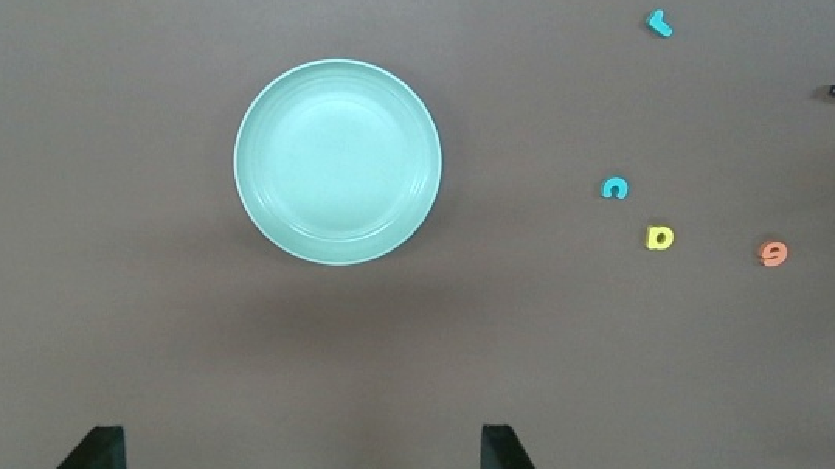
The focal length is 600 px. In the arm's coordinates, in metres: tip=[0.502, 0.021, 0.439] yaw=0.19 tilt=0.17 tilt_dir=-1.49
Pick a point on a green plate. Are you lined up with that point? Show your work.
Green plate: at (336, 160)
Going straight down, the gripper lands at: (339, 161)
Error right in the image: about -0.004 m
Error up in the image: about 0.001 m
Image right, in the arm's axes = (cos(yaw), sin(yaw)) = (cos(0.19), sin(0.19)) = (0.982, 0.189)
Image up, in the arm's axes = (-sin(yaw), cos(yaw)) = (-0.189, 0.982)
Move = error right * image right + error up * image up = -0.004 * (0.982, 0.189) + 0.001 * (-0.189, 0.982) = (-0.004, 0.000) m
Target = tip + move = (0.502, 0.021) + (-0.004, 0.000) = (0.498, 0.021) m
Distance to move = sqrt((-0.004)^2 + 0.000^2) = 0.004 m
Lined up (within 0.02 m)? 0.004 < 0.02, so yes
